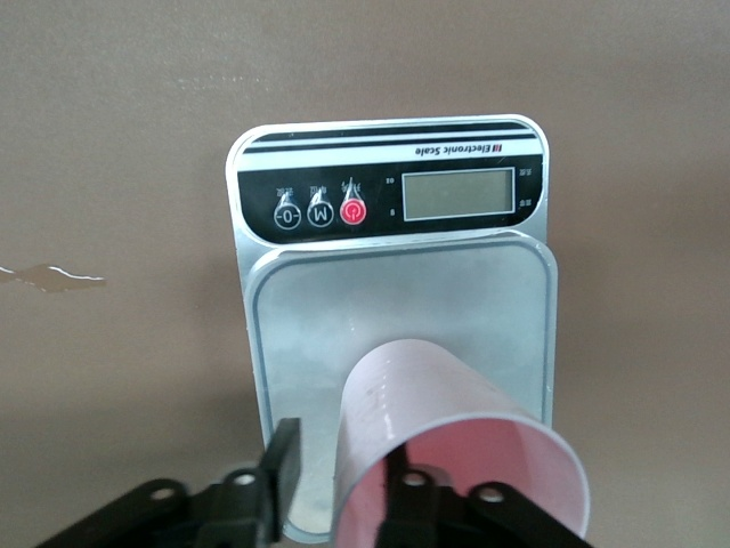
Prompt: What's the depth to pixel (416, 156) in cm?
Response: 19.8 cm

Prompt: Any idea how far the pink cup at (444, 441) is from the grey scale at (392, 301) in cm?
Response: 6.3 cm

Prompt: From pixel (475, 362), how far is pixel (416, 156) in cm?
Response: 10.0 cm

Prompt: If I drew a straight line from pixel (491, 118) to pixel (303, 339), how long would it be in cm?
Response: 13.1 cm

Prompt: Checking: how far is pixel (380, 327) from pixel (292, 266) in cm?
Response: 4.8 cm

